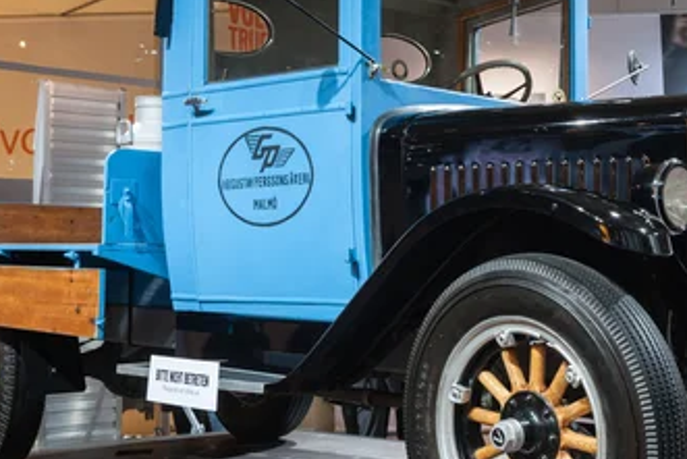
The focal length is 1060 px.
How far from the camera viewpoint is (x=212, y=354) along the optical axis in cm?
385

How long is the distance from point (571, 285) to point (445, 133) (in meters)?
0.97

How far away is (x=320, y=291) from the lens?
3473 mm

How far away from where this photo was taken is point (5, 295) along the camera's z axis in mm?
4161

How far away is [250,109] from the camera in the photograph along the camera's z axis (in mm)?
3662

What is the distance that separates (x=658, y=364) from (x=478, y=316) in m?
0.48

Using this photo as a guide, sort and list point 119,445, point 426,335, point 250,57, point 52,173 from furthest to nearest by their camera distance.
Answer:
1. point 52,173
2. point 119,445
3. point 250,57
4. point 426,335

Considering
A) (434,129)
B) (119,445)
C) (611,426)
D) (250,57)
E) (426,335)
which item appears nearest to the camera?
(611,426)

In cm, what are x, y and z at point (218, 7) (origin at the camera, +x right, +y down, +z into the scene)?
(-45, -81, 391)

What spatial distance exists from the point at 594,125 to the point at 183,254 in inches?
66.2

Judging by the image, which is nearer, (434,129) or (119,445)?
(434,129)

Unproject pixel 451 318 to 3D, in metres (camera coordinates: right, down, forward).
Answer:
(0.27, 0.22, 2.60)

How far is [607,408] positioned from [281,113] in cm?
169

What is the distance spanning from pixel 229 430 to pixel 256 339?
1.50 meters

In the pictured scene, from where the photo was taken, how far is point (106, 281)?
12.9ft

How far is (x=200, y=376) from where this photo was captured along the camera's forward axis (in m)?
3.38

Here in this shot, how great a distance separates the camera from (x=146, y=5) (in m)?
11.3

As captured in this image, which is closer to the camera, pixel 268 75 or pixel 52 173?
pixel 268 75

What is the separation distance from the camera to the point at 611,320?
226 centimetres

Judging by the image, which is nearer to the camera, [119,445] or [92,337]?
[92,337]

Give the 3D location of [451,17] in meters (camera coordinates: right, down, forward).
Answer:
(0.40, -0.79, 3.90)

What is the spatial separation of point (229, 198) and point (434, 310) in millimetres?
1281

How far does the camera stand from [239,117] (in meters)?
3.69
